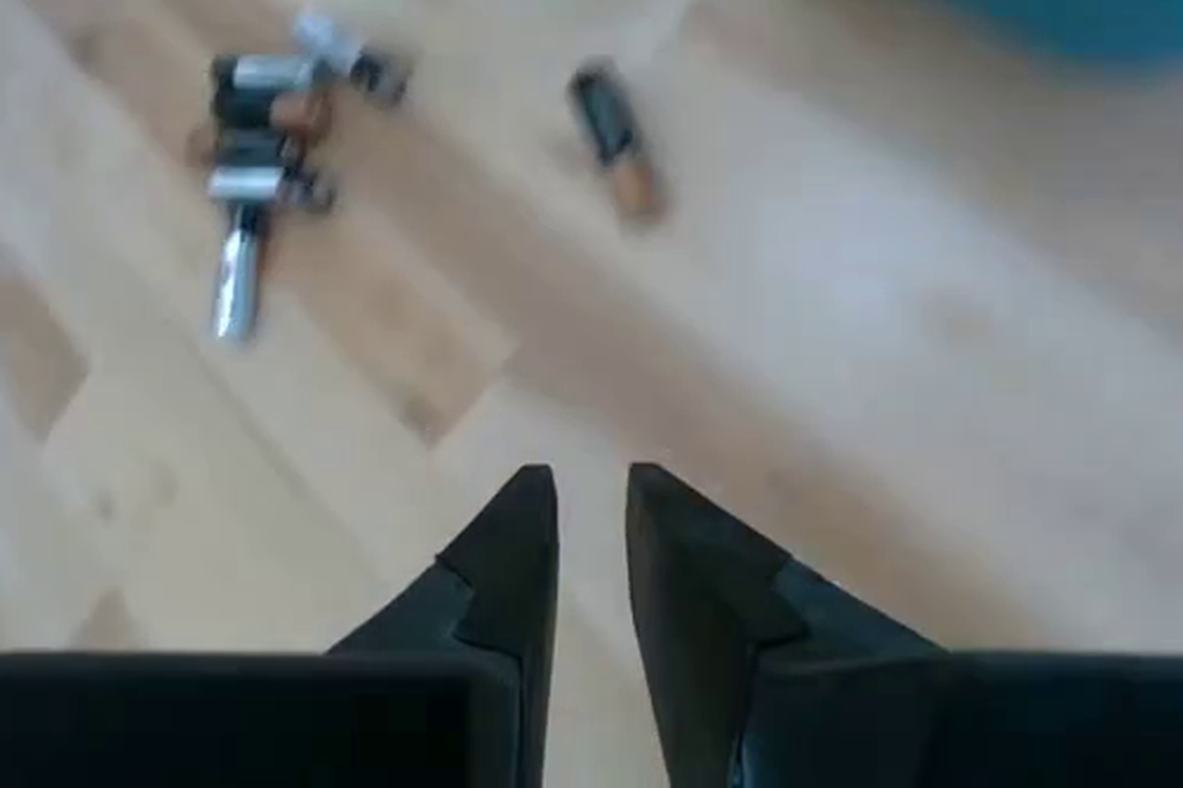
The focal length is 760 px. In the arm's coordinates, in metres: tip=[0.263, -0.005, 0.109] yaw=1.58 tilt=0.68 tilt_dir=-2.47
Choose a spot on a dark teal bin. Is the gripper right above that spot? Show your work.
Dark teal bin: at (1137, 3)
Spot straight below the gripper: (735, 500)
Error right in the picture ≈ 0.101 m
Error up in the picture ≈ 0.119 m
Picture right, in the arm's axes = (cos(yaw), sin(yaw)) = (cos(1.58), sin(1.58)) = (-0.009, 1.000)
Picture up, in the arm's axes = (-sin(yaw), cos(yaw)) = (-1.000, -0.009)
Move = error right * picture right + error up * picture up = 0.101 * (-0.009, 1.000) + 0.119 * (-1.000, -0.009) = (-0.120, 0.100) m
Target = tip + move = (0.263, -0.005) + (-0.120, 0.100) = (0.143, 0.095) m
Distance to move = sqrt((-0.120)^2 + 0.100^2) = 0.156 m
Lined up (within 0.02 m)? 0.156 >= 0.02, so no
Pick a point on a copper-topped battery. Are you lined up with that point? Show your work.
Copper-topped battery: at (598, 95)
Spot straight below the gripper: (735, 500)
Error right in the picture ≈ -0.032 m
Error up in the picture ≈ 0.120 m
Picture right, in the arm's axes = (cos(yaw), sin(yaw)) = (cos(1.58), sin(1.58)) = (-0.009, 1.000)
Picture up, in the arm's axes = (-sin(yaw), cos(yaw)) = (-1.000, -0.009)
Move = error right * picture right + error up * picture up = -0.032 * (-0.009, 1.000) + 0.120 * (-1.000, -0.009) = (-0.120, -0.033) m
Target = tip + move = (0.263, -0.005) + (-0.120, -0.033) = (0.143, -0.038) m
Distance to move = sqrt((-0.120)^2 + (-0.033)^2) = 0.124 m
Lined up (within 0.02 m)? 0.124 >= 0.02, so no
